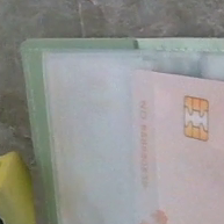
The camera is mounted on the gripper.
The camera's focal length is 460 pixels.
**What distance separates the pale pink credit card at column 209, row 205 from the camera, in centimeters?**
11.6 centimetres

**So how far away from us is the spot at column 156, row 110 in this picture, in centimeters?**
12.5 centimetres

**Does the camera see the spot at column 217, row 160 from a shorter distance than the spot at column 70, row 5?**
Yes

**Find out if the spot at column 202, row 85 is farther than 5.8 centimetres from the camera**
Yes

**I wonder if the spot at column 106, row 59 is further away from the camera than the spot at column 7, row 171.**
No

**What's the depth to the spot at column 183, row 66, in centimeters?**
11.8 centimetres

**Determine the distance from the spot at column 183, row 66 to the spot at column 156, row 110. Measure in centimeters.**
1.5 centimetres

